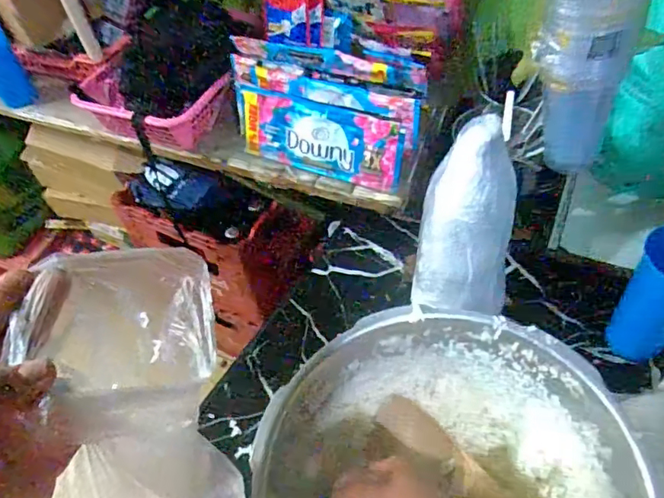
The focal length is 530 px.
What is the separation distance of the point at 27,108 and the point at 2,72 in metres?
0.081

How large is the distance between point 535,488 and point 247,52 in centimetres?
63.1

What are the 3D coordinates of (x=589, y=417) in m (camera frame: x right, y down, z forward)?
(0.204, 0.134, 0.420)

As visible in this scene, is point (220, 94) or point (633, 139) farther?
point (220, 94)

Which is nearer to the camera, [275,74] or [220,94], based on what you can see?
[275,74]

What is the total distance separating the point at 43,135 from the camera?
1.128 meters

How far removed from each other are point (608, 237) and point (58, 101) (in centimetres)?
99.5

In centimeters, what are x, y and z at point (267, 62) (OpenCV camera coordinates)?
(-8.7, -25.1, 71.7)

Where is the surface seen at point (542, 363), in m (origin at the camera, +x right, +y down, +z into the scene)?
(0.173, 0.094, 0.437)

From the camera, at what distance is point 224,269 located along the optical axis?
1029 millimetres

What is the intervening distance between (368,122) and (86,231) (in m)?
0.956

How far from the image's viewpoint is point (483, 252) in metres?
0.514

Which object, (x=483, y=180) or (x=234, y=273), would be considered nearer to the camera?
(x=483, y=180)

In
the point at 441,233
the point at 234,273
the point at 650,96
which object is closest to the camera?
the point at 441,233

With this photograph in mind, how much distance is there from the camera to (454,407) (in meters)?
0.526

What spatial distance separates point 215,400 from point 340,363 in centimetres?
22.3

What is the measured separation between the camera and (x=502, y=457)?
0.481 metres

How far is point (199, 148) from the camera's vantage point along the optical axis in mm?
806

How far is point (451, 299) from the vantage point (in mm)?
566

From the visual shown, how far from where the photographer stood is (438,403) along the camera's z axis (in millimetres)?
514

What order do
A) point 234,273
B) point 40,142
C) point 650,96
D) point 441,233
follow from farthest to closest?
point 40,142 → point 234,273 → point 650,96 → point 441,233

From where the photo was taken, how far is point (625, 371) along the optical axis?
596mm

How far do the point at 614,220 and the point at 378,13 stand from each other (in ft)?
1.286
